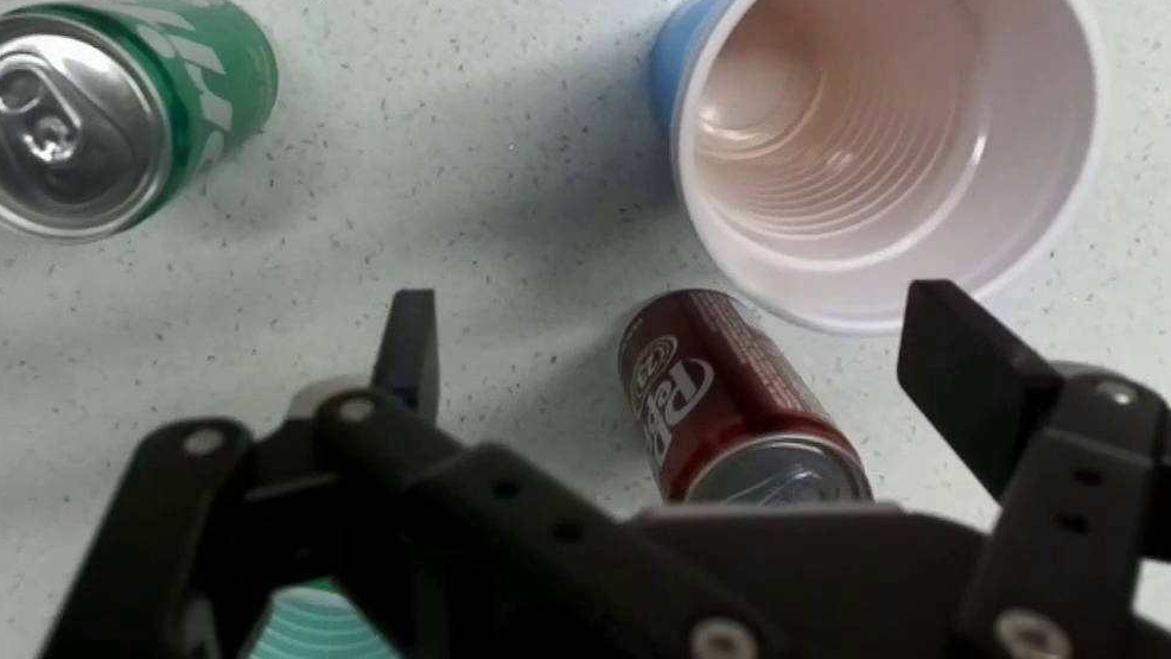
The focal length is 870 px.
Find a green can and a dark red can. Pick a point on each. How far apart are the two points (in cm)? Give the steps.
Green can: pixel (209, 71), depth ≈ 23.0 cm
Dark red can: pixel (719, 374), depth ≈ 26.5 cm
Offset in the image plane ≈ 16.7 cm
Depth offset = 26.5 - 23.0 = 3.5 cm
Total distance = sqrt(offset in the image plane^2 + depth offset^2) = sqrt(16.7^2 + 3.5^2) = 17.1 cm
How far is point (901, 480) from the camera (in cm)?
36.7
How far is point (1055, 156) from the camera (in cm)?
19.2
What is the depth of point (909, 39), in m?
0.23
